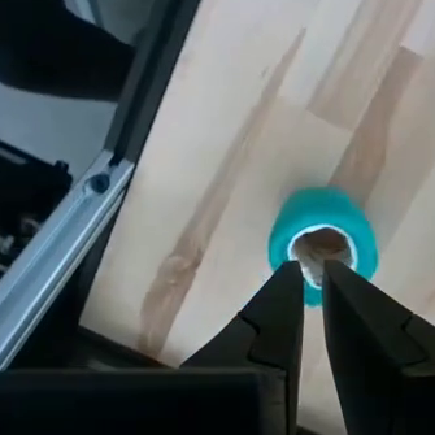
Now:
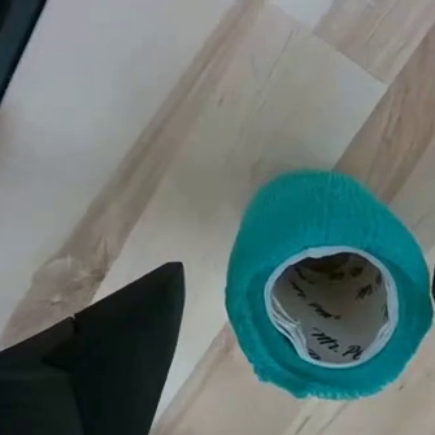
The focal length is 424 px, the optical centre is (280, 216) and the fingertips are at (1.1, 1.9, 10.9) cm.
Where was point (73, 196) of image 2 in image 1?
[178, 218]
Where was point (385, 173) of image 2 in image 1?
[360, 183]
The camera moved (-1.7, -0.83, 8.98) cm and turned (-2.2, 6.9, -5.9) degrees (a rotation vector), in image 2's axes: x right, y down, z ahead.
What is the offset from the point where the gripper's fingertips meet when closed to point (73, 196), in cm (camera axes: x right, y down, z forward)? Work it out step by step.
Match in image 1: (178, 218)
Lens distortion: small
Without the rotation = (178, 218) rotated by (2.2, -6.9, 5.9) degrees = (123, 188)
Shift in x = 123 - 73 = 50 px
Pixels from centre = 123 - 280 = -157 px
Depth = (focal length * move right - pixels from centre * move ahead) / shift = (424 * (-1.7) - (-157) * 8.98) / 50 = (-720.8 - (-1409.86)) / 50 = 689.06 / 50 = 13.8 cm
Right of the camera = (x - centre x) * depth / focal length = (73 - 280) * 13.8 / 424 = -6.7 cm
Down from the camera = (y - centre y) * depth / focal length = (196 - 216) * 13.8 / 424 = -0.7 cm
Offset = (right, down, depth) - fingertips = (-6.7, -0.7, 13.8) - (1.1, 1.9, 10.9) = (-7.8, -2.6, 2.9) cm
Would closing now pinch that exact spot? no
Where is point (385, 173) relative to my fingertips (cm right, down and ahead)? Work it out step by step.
Match in image 1: (360, 183)
Lens distortion: small
Without the rotation = (360, 183) rotated by (2.2, -6.9, 5.9) degrees = (312, 173)
Shift in x = 312 - 385 = -73 px
Pixels from centre = 312 - 280 = 32 px
Depth = (focal length * move right - pixels from centre * move ahead) / shift = (424 * (-1.7) - 32 * 8.98) / (-73) = (-720.8 - 287.36) / (-73) = -1008.16 / (-73) = 13.8 cm
Right of the camera = (x - centre x) * depth / focal length = (385 - 280) * 13.8 / 424 = 3.4 cm
Down from the camera = (y - centre y) * depth / focal length = (173 - 216) * 13.8 / 424 = -1.4 cm
Offset = (right, down, depth) - fingertips = (3.4, -1.4, 13.8) - (1.1, 1.9, 10.9) = (2.3, -3.3, 2.9) cm
Would closing now pinch that exact spot? no
